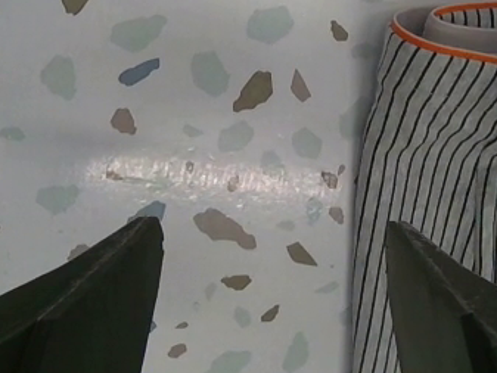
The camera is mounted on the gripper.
> Determine the left-right offset of the underwear located at (450, 185) from the fingertips. Give it in mm. Just the number. Positive means left.
-74
> How far forward is the underwear located at (450, 185), measured from the fingertips along where the gripper points in mm? Just the number.
74
